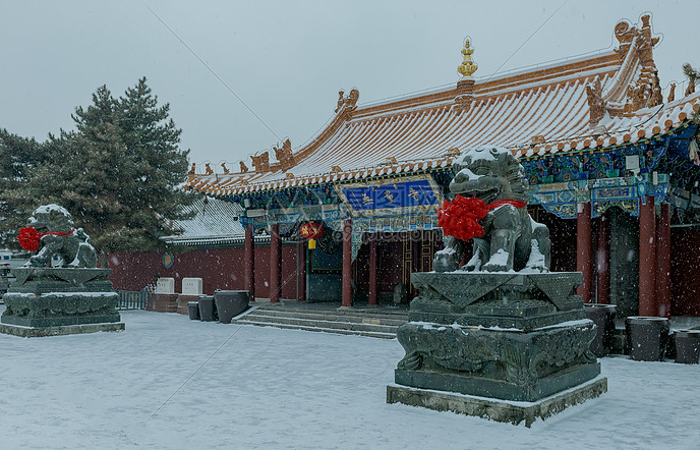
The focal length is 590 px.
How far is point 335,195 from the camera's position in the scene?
12306mm

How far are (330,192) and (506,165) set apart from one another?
289 inches

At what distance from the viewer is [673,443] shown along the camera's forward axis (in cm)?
408

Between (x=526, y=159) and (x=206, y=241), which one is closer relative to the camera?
(x=526, y=159)

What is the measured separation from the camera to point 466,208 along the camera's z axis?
505 cm

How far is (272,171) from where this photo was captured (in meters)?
13.7

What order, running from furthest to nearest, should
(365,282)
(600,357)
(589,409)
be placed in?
(365,282) > (600,357) > (589,409)

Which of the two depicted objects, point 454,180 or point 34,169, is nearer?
point 454,180

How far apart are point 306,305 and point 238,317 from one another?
149cm

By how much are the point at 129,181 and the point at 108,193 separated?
0.65 metres

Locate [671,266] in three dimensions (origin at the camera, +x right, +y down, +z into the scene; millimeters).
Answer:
(5884, 754, 10788)

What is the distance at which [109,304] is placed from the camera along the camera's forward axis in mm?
10929

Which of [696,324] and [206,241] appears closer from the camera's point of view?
[696,324]

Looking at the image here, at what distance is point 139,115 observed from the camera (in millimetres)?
18157

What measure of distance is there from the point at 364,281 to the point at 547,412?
35.5ft

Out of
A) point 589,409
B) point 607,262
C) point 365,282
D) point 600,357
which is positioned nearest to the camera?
point 589,409

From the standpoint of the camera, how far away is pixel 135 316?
14.9m

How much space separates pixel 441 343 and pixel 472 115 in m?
8.45

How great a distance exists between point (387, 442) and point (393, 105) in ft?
36.8

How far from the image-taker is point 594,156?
9.09 m

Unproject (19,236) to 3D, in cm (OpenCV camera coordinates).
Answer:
(-588, 21, 1056)

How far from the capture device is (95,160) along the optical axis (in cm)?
1581

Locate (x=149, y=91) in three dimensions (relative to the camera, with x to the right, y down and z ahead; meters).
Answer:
(-6.32, -4.21, 18.53)
